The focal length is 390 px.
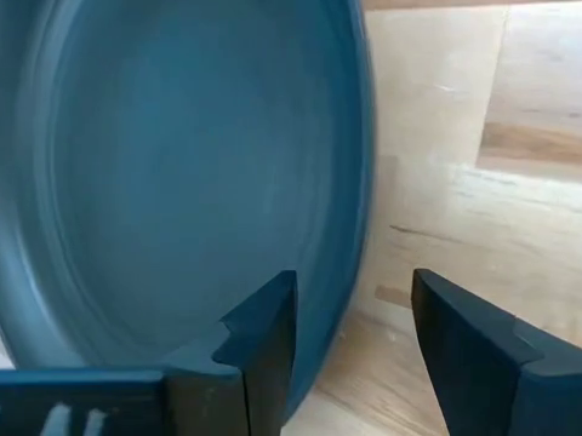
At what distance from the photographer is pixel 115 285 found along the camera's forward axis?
219mm

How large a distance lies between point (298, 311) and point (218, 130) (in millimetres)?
83

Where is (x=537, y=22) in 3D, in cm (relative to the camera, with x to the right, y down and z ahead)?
(6.5, -5.2, 9.9)

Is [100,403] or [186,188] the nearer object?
[100,403]

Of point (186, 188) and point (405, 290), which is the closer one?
point (405, 290)

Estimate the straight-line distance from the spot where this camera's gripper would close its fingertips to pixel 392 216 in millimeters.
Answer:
30

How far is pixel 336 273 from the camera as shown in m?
0.140

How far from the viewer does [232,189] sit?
169 millimetres

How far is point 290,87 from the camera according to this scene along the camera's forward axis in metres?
0.148

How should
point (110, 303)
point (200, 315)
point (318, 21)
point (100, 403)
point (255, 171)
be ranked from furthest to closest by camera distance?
point (110, 303), point (200, 315), point (255, 171), point (318, 21), point (100, 403)

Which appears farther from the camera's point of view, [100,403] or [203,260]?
[203,260]

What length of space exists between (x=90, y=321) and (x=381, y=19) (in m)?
0.209

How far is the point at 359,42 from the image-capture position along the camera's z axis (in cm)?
12.6

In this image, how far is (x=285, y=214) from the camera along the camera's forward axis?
0.506ft

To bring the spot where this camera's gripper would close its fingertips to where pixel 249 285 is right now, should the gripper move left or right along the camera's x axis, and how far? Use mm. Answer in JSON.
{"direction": "left", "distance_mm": 37}

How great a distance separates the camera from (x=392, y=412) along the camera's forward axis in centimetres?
13.2

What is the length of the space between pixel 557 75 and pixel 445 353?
77 mm

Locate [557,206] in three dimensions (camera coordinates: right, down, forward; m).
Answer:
(0.070, -0.003, 0.098)

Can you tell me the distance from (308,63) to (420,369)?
0.112 m

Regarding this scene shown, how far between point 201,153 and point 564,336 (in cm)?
14.9

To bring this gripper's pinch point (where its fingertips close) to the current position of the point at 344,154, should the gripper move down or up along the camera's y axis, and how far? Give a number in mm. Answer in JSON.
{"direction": "up", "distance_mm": 41}

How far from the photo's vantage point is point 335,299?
14.0 cm

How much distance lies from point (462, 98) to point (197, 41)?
0.379 ft

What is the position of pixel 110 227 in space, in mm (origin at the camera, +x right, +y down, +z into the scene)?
(-96, 5, 220)

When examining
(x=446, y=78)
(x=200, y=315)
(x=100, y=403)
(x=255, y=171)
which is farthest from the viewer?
(x=200, y=315)

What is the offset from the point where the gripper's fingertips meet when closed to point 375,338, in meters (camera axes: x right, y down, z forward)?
(0.009, 0.022, 0.025)

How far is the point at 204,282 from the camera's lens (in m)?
0.181
